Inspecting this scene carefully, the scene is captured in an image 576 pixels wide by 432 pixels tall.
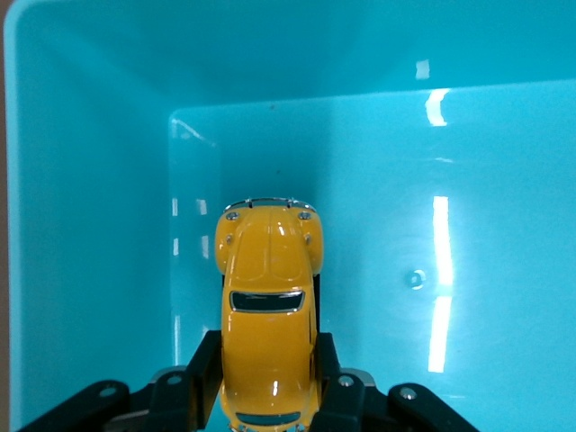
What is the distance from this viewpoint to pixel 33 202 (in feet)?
0.419

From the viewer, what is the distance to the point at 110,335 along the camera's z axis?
166mm

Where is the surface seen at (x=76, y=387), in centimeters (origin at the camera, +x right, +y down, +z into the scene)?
(-9.0, 7.1, 14.5)

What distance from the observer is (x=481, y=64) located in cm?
17.0

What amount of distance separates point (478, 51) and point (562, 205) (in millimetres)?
96

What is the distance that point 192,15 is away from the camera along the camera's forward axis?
0.431 ft

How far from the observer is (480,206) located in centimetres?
19.2

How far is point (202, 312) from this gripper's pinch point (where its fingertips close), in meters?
0.064

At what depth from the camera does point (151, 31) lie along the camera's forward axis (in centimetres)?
14.0

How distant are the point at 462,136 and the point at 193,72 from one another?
147 millimetres

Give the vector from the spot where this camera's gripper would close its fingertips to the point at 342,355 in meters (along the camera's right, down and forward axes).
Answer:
(0.040, 0.017, 0.038)

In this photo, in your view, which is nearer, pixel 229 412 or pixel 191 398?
pixel 191 398

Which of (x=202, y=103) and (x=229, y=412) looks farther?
(x=202, y=103)

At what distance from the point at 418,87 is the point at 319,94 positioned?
54 millimetres

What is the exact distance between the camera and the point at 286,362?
0.432 feet

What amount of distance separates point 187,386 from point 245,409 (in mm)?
30

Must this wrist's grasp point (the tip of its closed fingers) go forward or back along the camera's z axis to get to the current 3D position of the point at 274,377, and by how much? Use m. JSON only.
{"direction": "back", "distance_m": 0.033}

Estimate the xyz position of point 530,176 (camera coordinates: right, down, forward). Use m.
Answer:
(0.130, -0.023, 0.188)

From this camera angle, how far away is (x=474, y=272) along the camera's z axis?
19.2 cm

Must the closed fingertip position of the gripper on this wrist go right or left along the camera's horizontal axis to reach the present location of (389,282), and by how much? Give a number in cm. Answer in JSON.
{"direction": "right", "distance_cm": 6.6}

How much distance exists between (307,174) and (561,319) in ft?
0.523

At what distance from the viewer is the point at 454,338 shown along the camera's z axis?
0.637 ft

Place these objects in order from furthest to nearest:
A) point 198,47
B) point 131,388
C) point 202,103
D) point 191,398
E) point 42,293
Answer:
point 202,103 > point 131,388 > point 198,47 > point 42,293 > point 191,398

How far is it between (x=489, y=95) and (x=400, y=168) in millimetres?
61

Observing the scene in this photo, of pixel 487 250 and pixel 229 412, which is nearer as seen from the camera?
pixel 229 412

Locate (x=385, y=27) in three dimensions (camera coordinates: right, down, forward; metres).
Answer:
(0.038, -0.078, 0.140)

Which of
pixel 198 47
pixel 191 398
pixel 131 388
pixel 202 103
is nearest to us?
pixel 191 398
